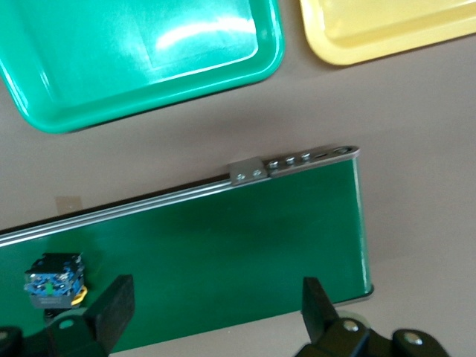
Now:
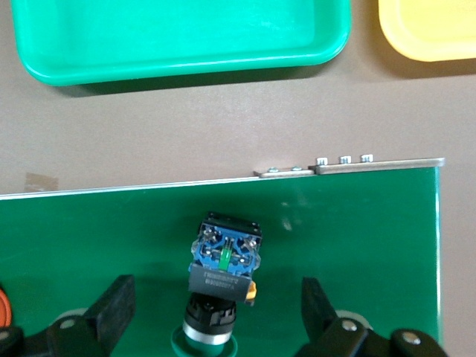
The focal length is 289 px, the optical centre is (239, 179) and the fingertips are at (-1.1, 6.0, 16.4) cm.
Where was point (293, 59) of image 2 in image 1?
[242, 79]
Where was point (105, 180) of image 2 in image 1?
[118, 191]
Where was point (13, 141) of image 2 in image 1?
[36, 175]
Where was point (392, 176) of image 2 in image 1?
[323, 172]
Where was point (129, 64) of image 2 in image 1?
[110, 103]
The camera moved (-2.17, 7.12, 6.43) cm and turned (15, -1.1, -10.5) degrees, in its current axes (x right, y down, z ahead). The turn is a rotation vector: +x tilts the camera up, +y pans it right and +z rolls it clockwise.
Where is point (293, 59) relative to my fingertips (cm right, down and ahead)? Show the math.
In image 1: (242, 79)
Lens distortion: small
With the camera's turn undone = (242, 79) rotated by (-15, 1.1, 10.5) degrees = (258, 160)
Disparity in y = 160 - 59 = 101 px
Pixels from centre = 160 - 179 = -19 px
Depth = (focal length * move down - pixels from centre * move ahead) / disparity = (289 * 7.12 - (-19) * 6.43) / 101 = (2057.68 - (-122.17)) / 101 = 2179.85 / 101 = 21.6 cm
Right of the camera = (x - centre x) * depth / focal length = (293 - 239) * 21.6 / 289 = 4.0 cm
Down from the camera = (y - centre y) * depth / focal length = (59 - 179) * 21.6 / 289 = -9.0 cm
From the fingertips = (right, down, depth) - fingertips = (4.0, -9.0, 21.6) - (-1.1, 6.0, 16.4) = (5.1, -15.0, 5.2) cm
Between the fingers? no
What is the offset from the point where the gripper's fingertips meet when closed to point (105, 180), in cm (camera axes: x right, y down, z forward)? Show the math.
In image 1: (118, 191)
Lens distortion: small
With the camera's turn undone = (118, 191) rotated by (-15, 1.1, 10.5) degrees = (113, 246)
Disparity in y = 246 - 180 = 66 px
Pixels from centre = 246 - 179 = 67 px
Depth = (focal length * move down - pixels from centre * move ahead) / disparity = (289 * 7.12 - 67 * 6.43) / 66 = (2057.68 - 430.81) / 66 = 1626.87 / 66 = 24.6 cm
Right of the camera: about -11.6 cm
Down from the camera: about 0.0 cm
From the fingertips = (right, down, depth) - fingertips = (-11.6, 0.0, 24.6) - (-1.1, 6.0, 16.4) = (-10.5, -6.0, 8.2) cm
Between the fingers? no
